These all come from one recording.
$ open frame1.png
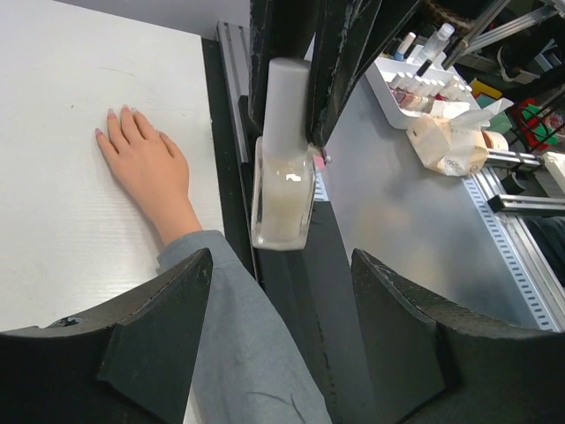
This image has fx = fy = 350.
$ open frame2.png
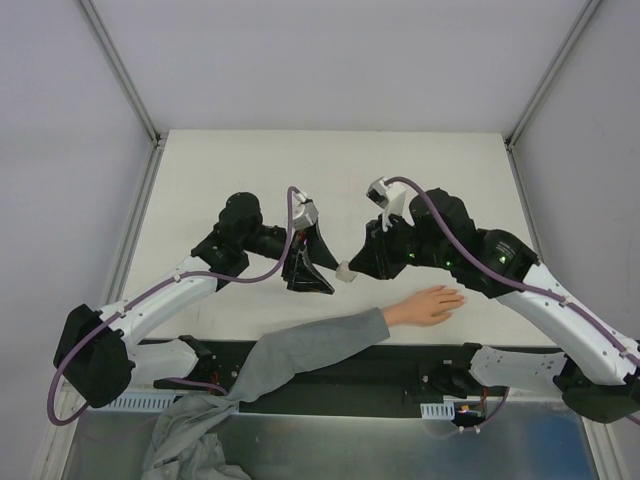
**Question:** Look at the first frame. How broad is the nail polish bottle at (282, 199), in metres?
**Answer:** 0.021

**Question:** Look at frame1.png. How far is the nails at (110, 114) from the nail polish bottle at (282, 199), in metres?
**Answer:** 0.413

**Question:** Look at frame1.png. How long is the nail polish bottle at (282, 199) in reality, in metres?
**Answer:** 0.068

